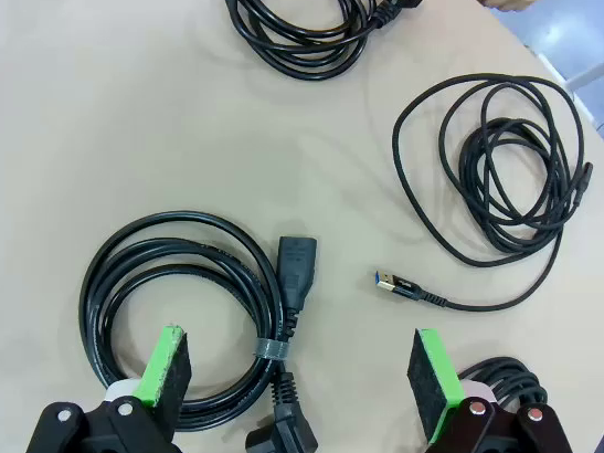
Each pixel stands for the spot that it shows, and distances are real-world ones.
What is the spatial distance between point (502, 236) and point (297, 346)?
7.14 inches

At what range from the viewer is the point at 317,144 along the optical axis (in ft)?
0.891

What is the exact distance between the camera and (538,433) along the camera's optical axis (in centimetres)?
7.7

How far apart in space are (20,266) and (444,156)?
311 millimetres

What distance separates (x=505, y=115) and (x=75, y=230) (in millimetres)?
351

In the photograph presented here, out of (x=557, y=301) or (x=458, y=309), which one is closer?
(x=458, y=309)

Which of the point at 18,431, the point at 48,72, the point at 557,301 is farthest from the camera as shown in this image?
the point at 557,301

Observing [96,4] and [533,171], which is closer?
[96,4]

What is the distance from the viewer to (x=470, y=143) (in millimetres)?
294

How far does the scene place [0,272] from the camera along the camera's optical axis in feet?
0.698

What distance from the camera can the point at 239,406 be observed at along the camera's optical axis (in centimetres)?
21.9

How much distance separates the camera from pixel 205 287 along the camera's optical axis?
9.54 inches

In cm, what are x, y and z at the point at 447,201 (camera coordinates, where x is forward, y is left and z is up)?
(28.8, -11.0, 1.9)

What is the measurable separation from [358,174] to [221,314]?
0.132 m

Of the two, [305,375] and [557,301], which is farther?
[557,301]

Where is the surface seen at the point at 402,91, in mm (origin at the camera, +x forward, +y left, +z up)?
(293, -79, 105)

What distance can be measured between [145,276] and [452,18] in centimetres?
33.6

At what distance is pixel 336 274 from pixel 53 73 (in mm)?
250

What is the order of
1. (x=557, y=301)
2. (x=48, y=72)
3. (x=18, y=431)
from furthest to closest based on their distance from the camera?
1. (x=557, y=301)
2. (x=48, y=72)
3. (x=18, y=431)

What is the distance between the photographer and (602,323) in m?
0.314

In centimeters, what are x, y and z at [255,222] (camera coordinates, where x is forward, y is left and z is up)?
(25.5, 3.0, 0.2)

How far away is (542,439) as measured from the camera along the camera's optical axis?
7.5cm

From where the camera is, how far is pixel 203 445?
227 millimetres
